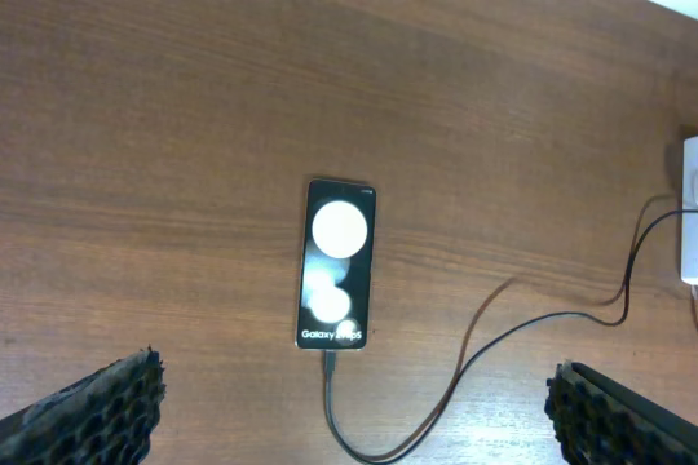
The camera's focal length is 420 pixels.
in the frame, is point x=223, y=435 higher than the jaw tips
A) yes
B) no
B

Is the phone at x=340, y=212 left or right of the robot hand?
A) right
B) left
B

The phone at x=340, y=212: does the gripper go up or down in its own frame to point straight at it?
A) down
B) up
A

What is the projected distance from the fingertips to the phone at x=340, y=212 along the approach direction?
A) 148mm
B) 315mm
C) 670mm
B

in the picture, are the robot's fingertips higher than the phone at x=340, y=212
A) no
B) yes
A

